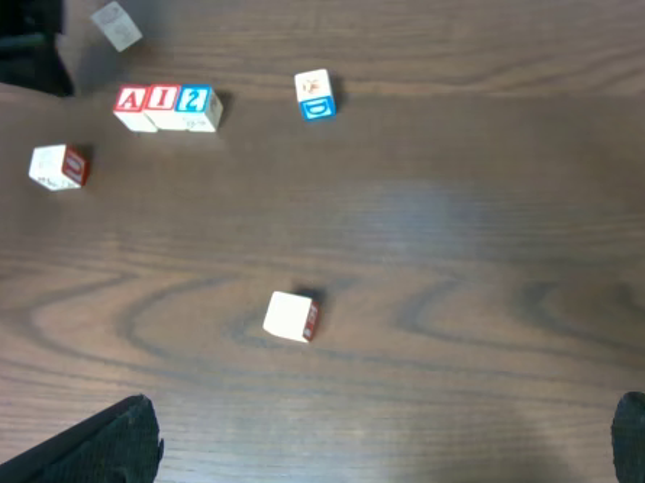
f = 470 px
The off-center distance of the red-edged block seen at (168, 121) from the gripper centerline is 0.198 m left.
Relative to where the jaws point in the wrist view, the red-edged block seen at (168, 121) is 0.007 m up.
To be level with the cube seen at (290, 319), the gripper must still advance 0.229 m.
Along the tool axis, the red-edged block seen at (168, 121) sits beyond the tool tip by 0.378 m.
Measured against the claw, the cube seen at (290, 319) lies left.
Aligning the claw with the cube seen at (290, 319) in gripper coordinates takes 0.067 m left and 0.116 m down.
